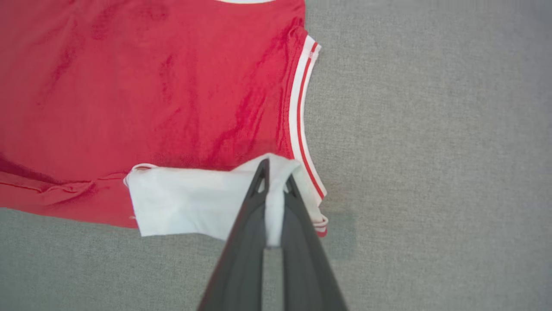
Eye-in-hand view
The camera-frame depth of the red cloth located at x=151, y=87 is 21.0 centimetres.
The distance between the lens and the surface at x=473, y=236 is 19.5 centimetres.
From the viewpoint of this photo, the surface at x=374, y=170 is 19.8 centimetres away.
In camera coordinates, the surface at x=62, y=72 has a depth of 21.8 centimetres.
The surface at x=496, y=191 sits 19.7 centimetres from the camera.
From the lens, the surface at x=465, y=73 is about 20.6 centimetres away.
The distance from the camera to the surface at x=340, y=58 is 20.9 centimetres.
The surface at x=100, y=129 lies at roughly 20.8 centimetres from the camera.
